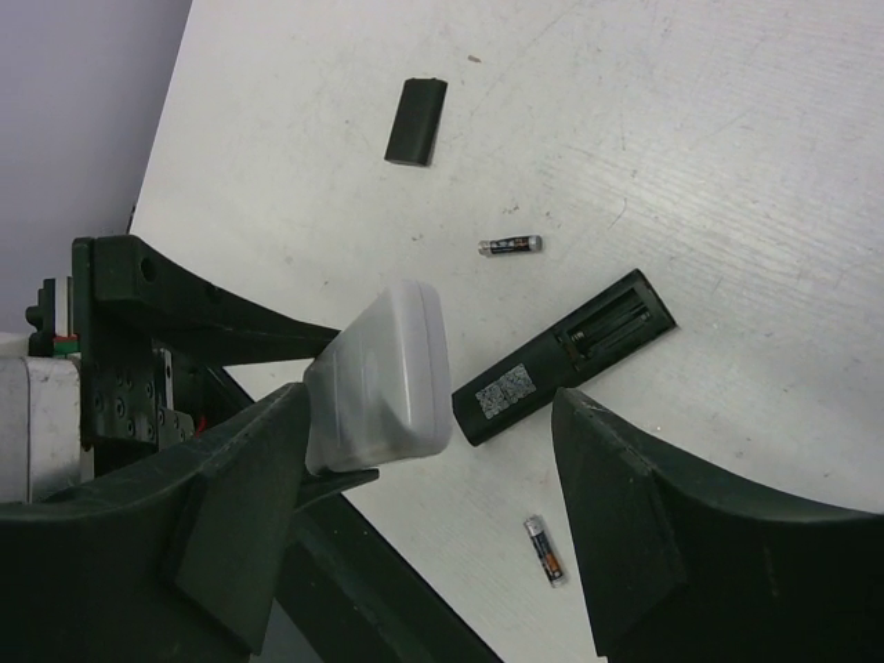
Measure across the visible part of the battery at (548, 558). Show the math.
Real span ≈ 4.4 cm
Endpoints: (531, 517), (559, 585)
Span in the image = √((559 − 531)² + (585 − 517)²) = 74 px
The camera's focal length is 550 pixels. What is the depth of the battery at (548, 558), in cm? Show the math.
Depth = focal length × real span ÷ span in the image = 550 × 4.4 ÷ 74 = 32.7 cm
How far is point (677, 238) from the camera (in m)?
0.302
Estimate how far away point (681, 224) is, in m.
0.301
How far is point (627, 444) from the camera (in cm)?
10.0
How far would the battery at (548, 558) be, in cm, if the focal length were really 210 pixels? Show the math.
Depth = focal length × real span ÷ span in the image = 210 × 4.4 ÷ 74 = 12.5 cm
